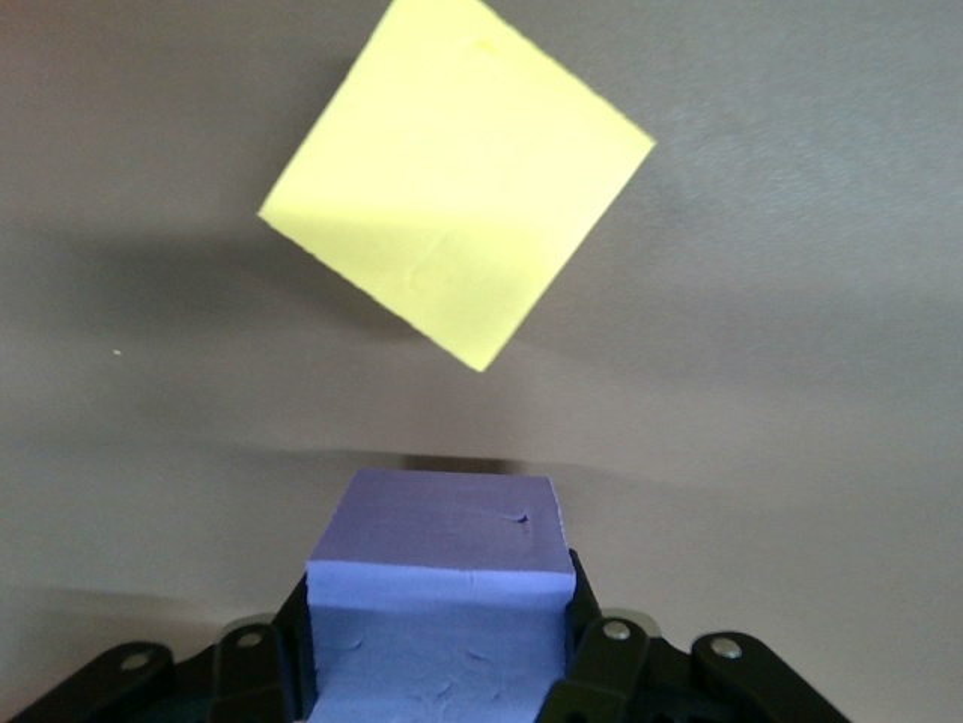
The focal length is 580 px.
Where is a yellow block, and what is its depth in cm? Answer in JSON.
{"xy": [459, 166], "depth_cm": 12.0}
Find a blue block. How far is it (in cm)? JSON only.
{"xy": [443, 576], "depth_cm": 12.3}
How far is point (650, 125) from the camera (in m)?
0.174
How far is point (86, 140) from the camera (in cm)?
17.8
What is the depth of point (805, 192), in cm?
17.8
